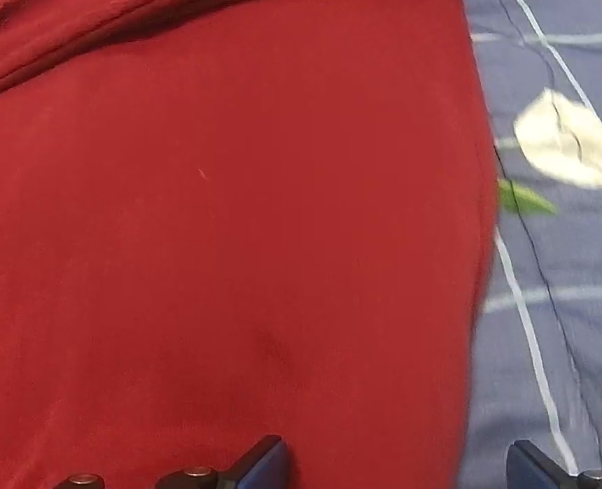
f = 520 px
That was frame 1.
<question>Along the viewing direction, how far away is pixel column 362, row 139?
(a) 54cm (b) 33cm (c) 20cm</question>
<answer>c</answer>
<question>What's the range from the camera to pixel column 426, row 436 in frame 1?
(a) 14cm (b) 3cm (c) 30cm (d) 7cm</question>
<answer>a</answer>
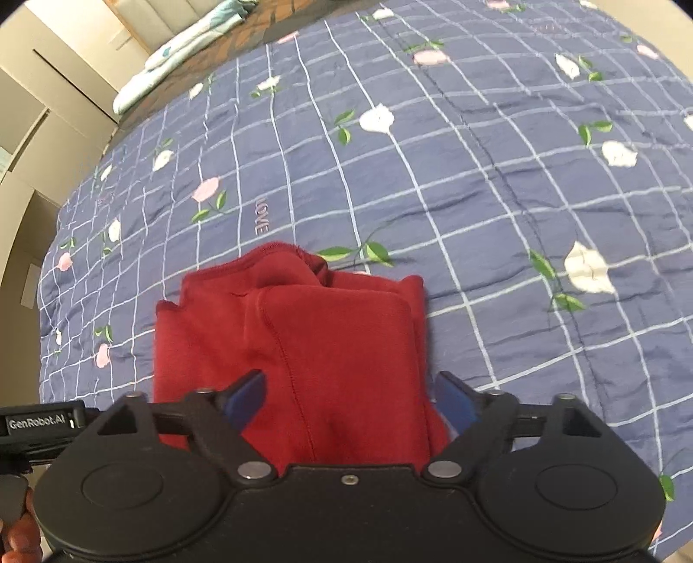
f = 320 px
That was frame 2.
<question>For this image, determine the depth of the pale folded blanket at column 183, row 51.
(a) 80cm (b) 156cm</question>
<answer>a</answer>
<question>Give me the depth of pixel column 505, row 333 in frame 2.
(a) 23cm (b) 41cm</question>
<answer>a</answer>
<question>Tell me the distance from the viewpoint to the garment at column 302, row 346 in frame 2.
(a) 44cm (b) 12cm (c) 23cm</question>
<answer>c</answer>
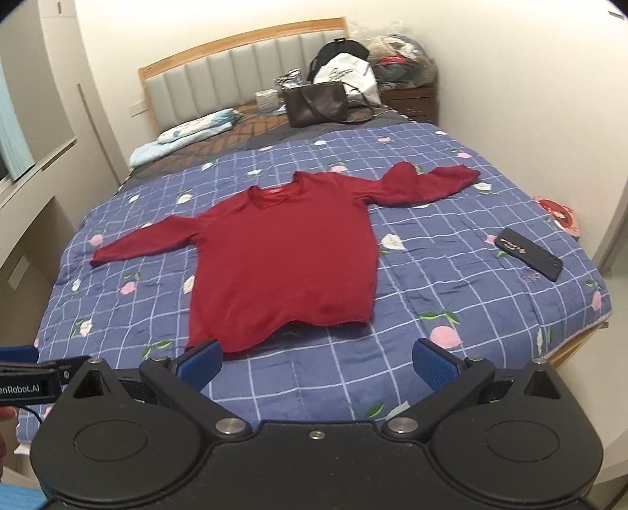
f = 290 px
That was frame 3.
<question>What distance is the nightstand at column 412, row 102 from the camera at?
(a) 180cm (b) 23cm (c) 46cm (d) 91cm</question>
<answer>a</answer>
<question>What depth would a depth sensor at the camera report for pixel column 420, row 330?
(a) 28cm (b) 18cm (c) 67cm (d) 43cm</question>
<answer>d</answer>
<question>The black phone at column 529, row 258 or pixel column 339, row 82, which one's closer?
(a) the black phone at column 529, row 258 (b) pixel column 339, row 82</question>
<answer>a</answer>
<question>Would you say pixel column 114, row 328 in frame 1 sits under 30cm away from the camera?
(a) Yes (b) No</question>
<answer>a</answer>
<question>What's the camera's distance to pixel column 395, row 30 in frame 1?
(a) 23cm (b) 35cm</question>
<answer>a</answer>
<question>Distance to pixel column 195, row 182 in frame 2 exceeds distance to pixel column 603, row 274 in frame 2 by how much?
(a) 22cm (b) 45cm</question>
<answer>a</answer>
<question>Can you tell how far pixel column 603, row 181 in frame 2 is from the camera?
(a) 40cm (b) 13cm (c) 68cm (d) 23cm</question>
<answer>d</answer>
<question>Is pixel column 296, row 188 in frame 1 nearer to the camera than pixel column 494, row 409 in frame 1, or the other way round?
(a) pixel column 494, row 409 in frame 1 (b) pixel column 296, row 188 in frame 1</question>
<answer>a</answer>
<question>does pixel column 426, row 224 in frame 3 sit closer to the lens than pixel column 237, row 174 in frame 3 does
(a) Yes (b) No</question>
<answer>a</answer>
